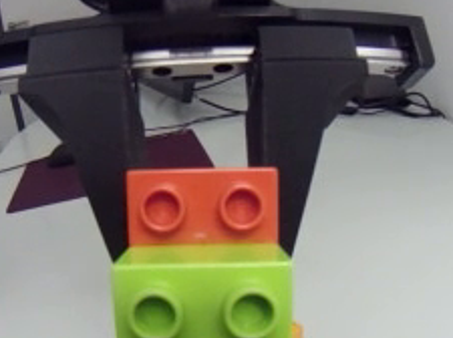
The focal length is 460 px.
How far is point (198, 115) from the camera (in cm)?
103.9
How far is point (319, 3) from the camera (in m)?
1.409
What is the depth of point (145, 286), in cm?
8.1
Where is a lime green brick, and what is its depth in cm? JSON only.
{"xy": [202, 294], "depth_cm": 8.2}
